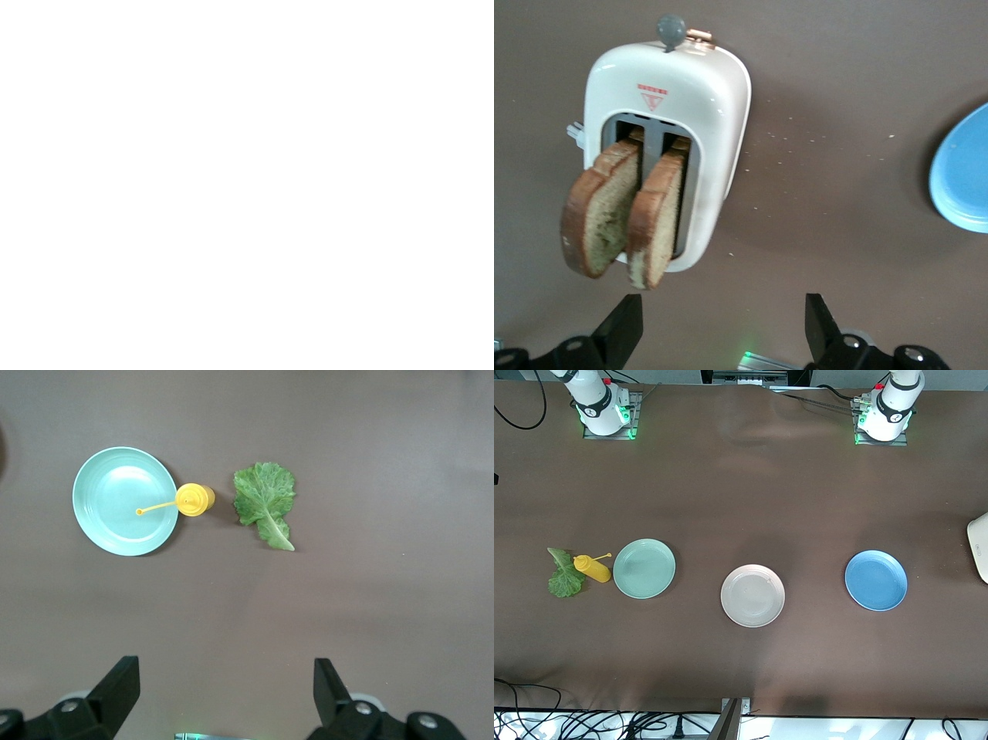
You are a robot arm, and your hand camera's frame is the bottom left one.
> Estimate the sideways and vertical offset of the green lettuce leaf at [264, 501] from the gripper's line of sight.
Right: 4.3 cm and up: 11.5 cm.
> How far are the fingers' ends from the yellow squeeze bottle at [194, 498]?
30.0 cm.
